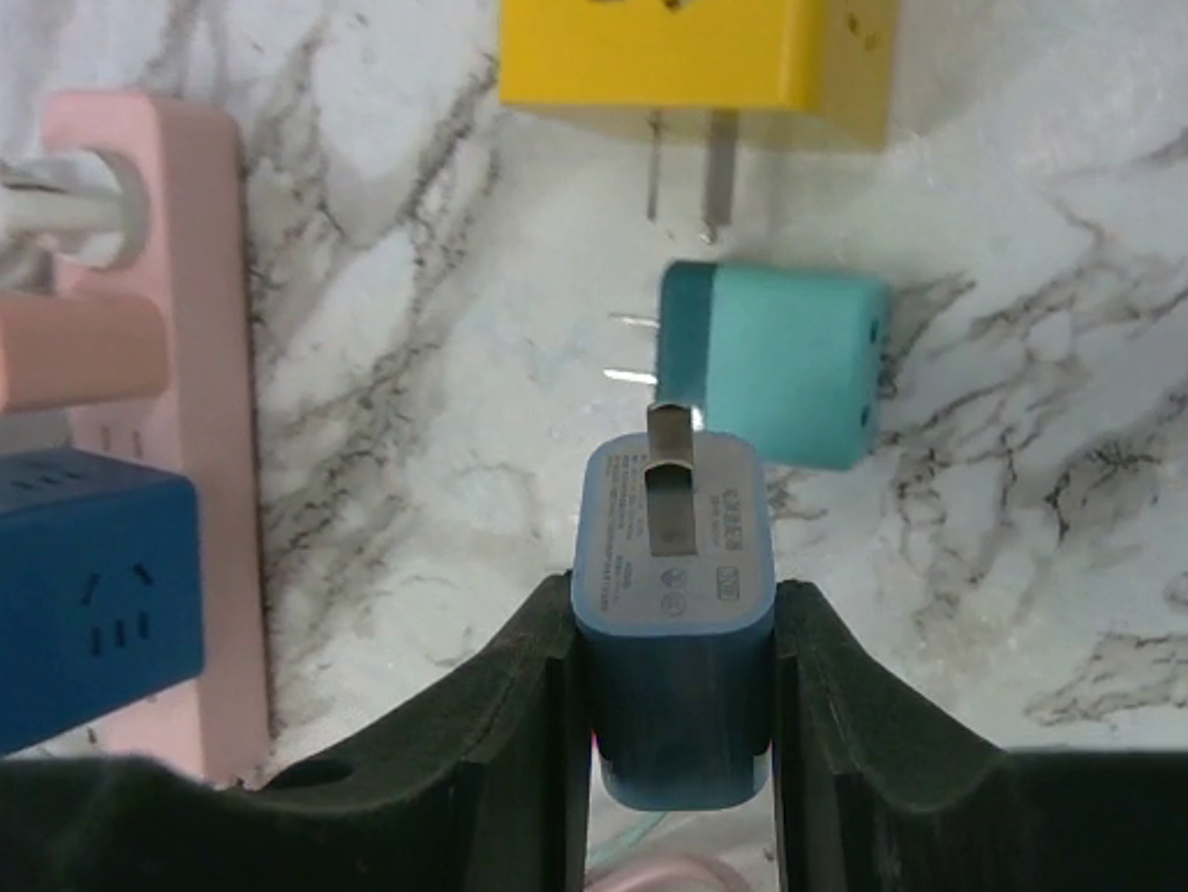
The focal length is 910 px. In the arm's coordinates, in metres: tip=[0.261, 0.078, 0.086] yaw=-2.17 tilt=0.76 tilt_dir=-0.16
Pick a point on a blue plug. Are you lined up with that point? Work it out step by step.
Blue plug: pixel (91, 604)
Spot straight below the gripper: (818, 508)
Gap right in the image ≈ -0.167 m
Gap up in the image ≈ -0.022 m
Image right, in the arm's axes = (cos(yaw), sin(yaw)) = (cos(-2.17), sin(-2.17)) = (-0.564, -0.826)
Image up, in the arm's axes = (-sin(yaw), cos(yaw)) = (0.826, -0.564)
Move = gap right × image right + gap up × image up = -0.167 × (-0.564, -0.826) + (-0.022) × (0.826, -0.564) = (0.076, 0.150) m
New position = tip + move = (0.261, 0.078) + (0.076, 0.150) = (0.337, 0.228) m
Length of the move = √(0.076² + 0.150²) = 0.168 m
Lined up (within 0.02 m)? 0.168 ≥ 0.02, so no
